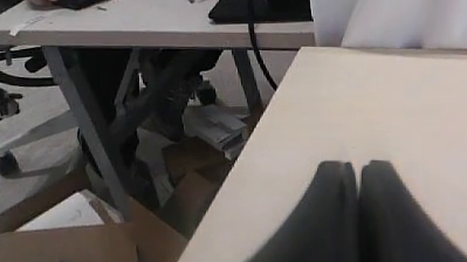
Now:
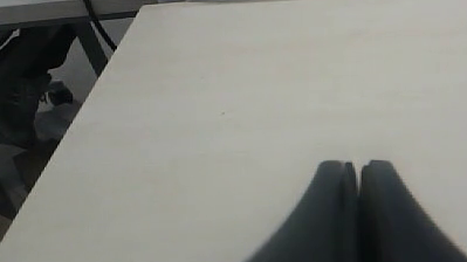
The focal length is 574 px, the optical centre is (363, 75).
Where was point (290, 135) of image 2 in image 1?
[437, 216]
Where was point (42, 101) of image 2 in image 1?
[191, 98]
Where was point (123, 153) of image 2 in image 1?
[278, 207]
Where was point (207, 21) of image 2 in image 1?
[360, 72]
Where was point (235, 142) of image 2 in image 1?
hidden
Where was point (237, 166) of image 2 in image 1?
hidden
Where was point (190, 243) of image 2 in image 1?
out of view
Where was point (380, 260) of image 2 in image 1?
on the gripper
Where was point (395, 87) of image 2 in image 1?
out of view
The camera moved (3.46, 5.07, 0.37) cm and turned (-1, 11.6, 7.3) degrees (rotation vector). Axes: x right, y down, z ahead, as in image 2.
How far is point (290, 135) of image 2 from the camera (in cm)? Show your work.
Same point in image 1: (437, 216)
Lens distortion: small
With the camera's turn undone = (437, 216) rotated by (1, -11.6, -7.3) degrees = (337, 201)
Shift in y = 201 - 135 = 66 px
Pixels from centre = 201 - 75 = 126 px
Depth = (focal length · move down - pixels from centre · move ahead) / shift = (574 · 5.07 - 126 · 0.37) / 66 = (2910.18 - 46.62) / 66 = 2863.56 / 66 = 43.4 cm
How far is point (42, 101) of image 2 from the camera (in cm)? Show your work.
Same point in image 1: (191, 98)
Lens distortion: too large to triangulate
Depth ≈ 146.5 cm
